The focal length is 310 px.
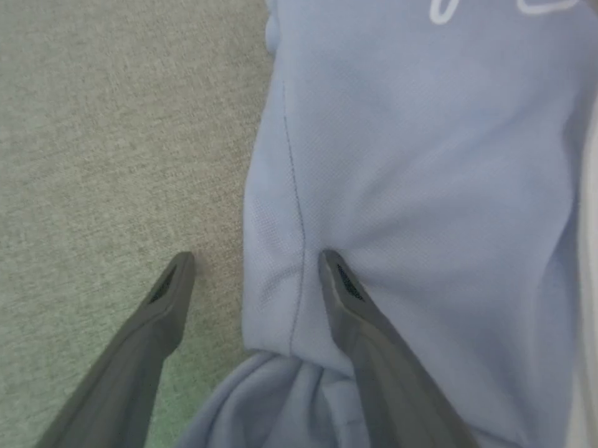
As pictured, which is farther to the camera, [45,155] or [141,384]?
[45,155]

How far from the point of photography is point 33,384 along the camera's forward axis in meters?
0.081

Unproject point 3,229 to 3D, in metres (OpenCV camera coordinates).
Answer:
(-0.102, 0.002, 0.094)

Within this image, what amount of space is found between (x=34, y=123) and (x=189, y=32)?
7.7 cm

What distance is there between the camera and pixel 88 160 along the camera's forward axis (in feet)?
0.350

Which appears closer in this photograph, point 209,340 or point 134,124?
point 209,340

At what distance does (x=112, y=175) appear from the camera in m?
0.106

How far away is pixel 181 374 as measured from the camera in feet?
0.296

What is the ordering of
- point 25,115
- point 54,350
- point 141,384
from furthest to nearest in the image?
point 25,115, point 54,350, point 141,384

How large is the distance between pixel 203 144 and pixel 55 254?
2.55 inches

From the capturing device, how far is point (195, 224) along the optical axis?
105 mm

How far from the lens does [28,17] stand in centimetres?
13.0

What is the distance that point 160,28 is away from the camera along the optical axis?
13.5 cm

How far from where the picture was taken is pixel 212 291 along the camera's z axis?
9.8 cm

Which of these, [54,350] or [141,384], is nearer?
[141,384]

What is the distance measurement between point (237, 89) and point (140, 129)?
0.042 m

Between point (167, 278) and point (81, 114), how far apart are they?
0.081m

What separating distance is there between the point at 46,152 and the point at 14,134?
0.017m

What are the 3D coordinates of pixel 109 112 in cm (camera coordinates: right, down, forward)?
(-7.5, -4.4, 11.5)

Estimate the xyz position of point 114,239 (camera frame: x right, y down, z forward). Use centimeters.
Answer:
(-6.3, 0.5, 9.9)

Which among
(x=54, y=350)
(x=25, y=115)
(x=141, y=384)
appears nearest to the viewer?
(x=141, y=384)

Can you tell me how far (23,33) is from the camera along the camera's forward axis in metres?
0.126

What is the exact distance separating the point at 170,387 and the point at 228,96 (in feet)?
0.362
